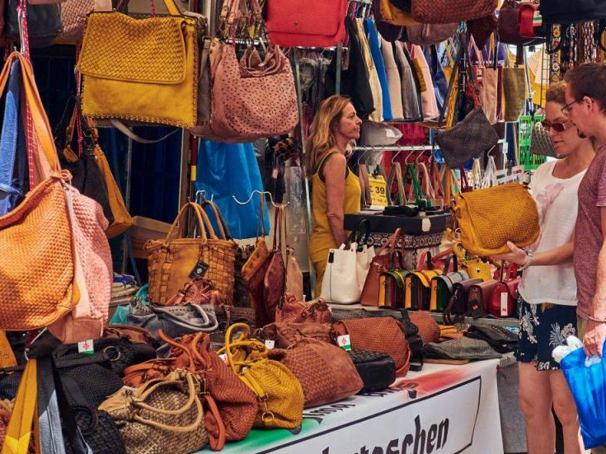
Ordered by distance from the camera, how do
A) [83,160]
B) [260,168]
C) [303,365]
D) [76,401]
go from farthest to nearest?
[260,168], [83,160], [303,365], [76,401]

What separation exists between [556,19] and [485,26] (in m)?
1.84

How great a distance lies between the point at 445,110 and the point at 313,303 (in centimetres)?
390

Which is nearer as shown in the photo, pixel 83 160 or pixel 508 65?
pixel 83 160

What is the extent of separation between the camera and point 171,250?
10.0 meters

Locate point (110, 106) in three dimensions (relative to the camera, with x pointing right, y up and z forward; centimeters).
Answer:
(-79, 49, 847)

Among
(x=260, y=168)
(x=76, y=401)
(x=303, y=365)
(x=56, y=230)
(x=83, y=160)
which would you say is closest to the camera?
(x=56, y=230)

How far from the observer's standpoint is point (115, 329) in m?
8.13

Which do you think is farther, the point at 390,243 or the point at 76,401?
the point at 390,243

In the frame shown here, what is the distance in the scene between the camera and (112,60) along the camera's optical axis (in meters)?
8.43

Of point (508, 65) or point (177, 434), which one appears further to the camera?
point (508, 65)

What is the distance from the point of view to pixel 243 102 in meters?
8.76

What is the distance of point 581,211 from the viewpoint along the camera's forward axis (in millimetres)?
8138

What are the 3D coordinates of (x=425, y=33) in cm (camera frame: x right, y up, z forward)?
(67, 106, 1131)

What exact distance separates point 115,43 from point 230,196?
4.03 metres

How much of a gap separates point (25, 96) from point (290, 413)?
2296 mm

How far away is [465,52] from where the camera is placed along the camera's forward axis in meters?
12.0

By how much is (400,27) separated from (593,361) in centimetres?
440

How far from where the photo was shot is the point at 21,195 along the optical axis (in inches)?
211

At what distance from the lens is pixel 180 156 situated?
11.9 m

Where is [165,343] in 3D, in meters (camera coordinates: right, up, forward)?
(-0.55, -0.46, 8.24)

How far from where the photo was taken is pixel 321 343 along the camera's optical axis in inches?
329

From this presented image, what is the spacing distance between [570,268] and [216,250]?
2020mm
